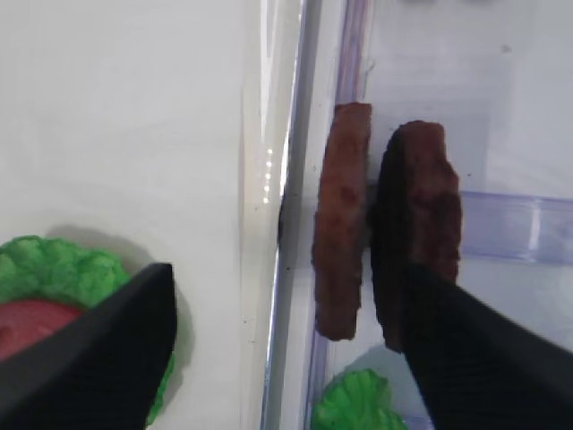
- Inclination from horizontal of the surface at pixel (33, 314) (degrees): 5°
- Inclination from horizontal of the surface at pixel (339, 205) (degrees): 24°
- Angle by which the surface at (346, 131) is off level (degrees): 57°
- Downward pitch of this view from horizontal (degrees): 81°
